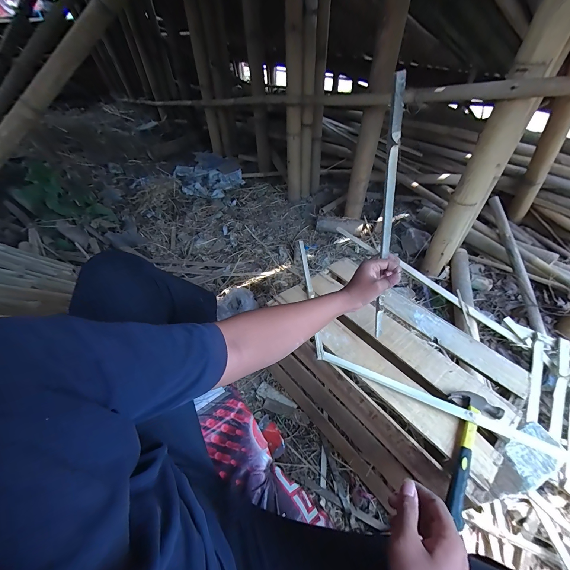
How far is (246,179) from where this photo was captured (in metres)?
1.935

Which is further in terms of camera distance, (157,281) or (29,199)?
(29,199)

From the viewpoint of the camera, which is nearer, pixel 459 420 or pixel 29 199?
pixel 459 420

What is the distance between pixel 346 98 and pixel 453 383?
1333 mm

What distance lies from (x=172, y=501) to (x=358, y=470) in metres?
0.634

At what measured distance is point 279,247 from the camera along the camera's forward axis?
4.797ft

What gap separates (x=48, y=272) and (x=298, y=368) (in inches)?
37.70

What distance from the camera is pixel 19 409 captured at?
19.1cm

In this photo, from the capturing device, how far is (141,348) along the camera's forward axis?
0.939 ft

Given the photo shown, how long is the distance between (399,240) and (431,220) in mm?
263

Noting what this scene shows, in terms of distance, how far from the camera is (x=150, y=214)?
1.532 meters

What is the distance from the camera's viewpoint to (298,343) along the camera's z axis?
0.471 meters

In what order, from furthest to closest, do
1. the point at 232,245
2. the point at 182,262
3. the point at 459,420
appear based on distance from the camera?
1. the point at 232,245
2. the point at 182,262
3. the point at 459,420

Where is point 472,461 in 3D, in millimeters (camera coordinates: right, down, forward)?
(345, 325, 491)

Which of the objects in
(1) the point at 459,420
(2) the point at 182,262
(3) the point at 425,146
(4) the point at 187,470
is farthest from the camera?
(3) the point at 425,146

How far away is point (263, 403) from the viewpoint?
895mm

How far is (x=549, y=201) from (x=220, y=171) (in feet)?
6.426

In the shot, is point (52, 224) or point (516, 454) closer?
point (516, 454)

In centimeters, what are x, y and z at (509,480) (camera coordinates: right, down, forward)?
(49.8, 43.4, 59.0)

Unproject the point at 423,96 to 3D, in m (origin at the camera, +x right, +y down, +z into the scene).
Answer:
(0.486, -0.661, 0.936)

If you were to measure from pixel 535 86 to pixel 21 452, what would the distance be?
1281 millimetres

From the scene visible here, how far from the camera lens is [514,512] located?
28.00 inches

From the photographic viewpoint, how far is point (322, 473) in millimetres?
771
